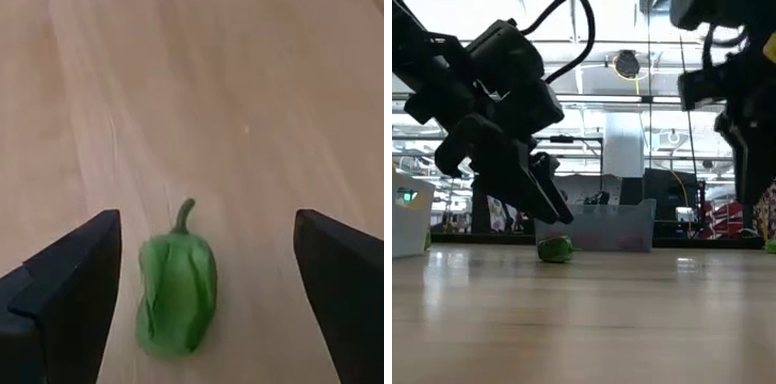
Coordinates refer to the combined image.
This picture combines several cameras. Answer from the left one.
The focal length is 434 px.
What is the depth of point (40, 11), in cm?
19.2
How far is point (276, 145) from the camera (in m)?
0.161
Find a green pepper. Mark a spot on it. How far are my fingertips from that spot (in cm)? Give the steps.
Where the fingertips would meet: pixel (211, 237), depth ≈ 11.0 cm
Green pepper: pixel (176, 293), depth ≈ 12.1 cm
Forward = object depth − fingertip depth = 12.1 − 11.0 = 1.1 cm
Right of the fingertips ≈ -0.9 cm
Down from the fingertips ≈ 1.8 cm
Distance = √(forward² + right² + down²) = √(1.1² + (-0.9)² + 1.8²) = 2.3 cm
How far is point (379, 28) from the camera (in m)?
0.183
